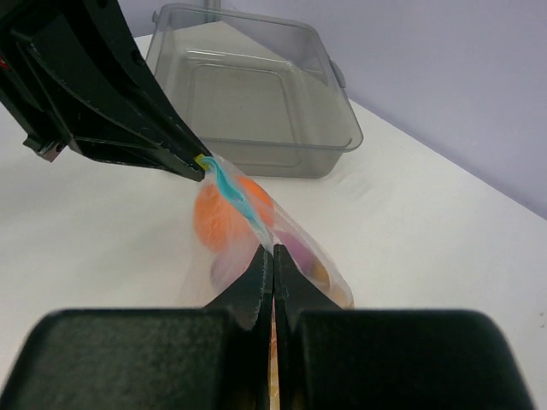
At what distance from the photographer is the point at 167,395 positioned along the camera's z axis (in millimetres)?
30

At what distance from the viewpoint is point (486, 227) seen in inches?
20.58

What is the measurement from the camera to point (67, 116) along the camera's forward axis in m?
0.186

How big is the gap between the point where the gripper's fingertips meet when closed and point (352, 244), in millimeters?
322

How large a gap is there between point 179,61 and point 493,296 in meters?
0.671

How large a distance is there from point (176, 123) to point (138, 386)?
7.82 inches

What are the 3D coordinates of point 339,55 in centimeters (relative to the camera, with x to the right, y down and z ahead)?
(13.1, -32.0, 69.3)

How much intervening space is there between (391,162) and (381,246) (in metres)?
0.195

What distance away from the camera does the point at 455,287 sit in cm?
43.6

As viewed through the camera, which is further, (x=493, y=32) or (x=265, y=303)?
(x=493, y=32)

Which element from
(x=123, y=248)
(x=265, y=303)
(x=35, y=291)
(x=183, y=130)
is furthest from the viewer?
(x=123, y=248)

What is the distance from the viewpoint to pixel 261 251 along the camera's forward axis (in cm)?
13.3

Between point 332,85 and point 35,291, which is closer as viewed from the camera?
point 35,291

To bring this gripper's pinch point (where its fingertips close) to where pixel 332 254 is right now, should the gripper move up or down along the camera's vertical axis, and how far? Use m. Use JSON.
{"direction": "down", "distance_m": 0.040}

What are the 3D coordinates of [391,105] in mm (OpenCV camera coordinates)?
(229, -208, 671)

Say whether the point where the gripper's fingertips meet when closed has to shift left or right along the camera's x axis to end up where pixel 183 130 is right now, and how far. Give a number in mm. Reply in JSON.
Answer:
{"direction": "left", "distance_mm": 58}

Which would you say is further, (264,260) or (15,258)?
(15,258)

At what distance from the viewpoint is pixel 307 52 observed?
700 millimetres

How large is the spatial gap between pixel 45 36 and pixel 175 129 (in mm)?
82

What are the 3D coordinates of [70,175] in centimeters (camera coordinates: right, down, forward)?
(-27.3, -4.4, 43.9)

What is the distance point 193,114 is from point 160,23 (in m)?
0.174

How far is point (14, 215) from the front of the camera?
0.386 m

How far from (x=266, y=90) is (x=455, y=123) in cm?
35.9

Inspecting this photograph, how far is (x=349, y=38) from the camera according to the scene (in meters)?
0.661

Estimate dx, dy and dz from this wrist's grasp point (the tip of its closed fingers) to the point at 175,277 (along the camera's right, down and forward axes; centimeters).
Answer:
(-11.2, 5.7, 22.5)

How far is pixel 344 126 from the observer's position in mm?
488

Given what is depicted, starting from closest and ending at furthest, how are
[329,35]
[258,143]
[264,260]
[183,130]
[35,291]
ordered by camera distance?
[264,260]
[183,130]
[35,291]
[258,143]
[329,35]
